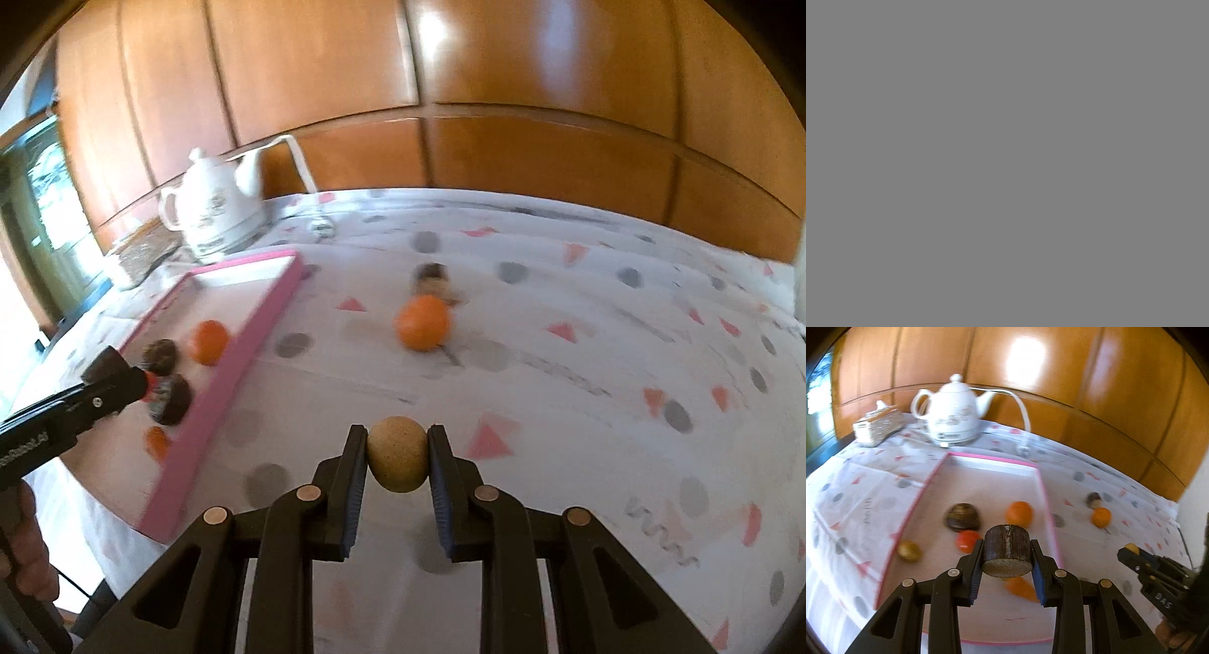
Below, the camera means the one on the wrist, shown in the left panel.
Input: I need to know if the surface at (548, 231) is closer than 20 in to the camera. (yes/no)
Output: Yes.
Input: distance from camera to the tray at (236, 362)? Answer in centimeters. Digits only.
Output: 21.0
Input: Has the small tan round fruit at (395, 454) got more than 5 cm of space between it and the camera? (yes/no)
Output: Yes.
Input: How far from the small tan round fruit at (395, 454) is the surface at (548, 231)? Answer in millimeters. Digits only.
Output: 352
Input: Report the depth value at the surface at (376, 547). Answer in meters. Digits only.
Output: 0.131
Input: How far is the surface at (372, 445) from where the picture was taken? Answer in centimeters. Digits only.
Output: 10.9
